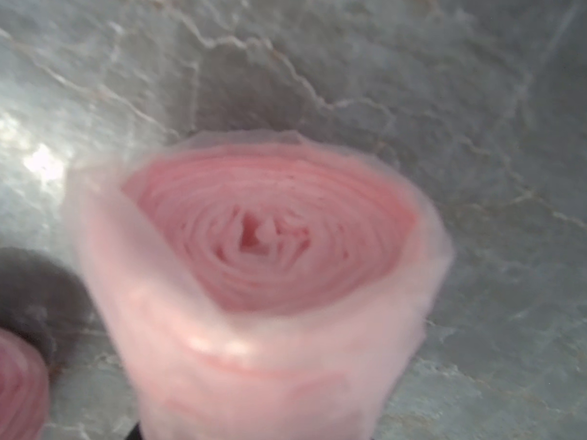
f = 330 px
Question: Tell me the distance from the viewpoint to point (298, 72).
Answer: Approximately 2.8 inches.

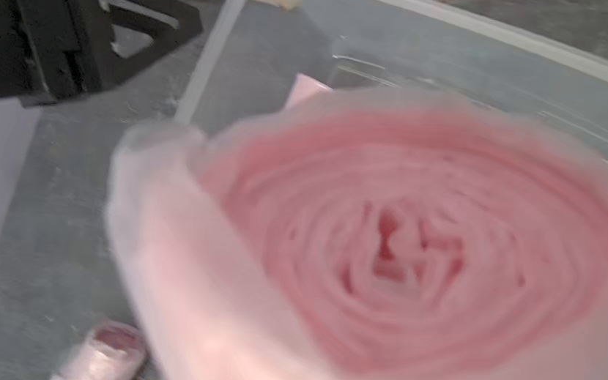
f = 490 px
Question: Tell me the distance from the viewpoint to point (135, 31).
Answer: Approximately 12.0 inches.

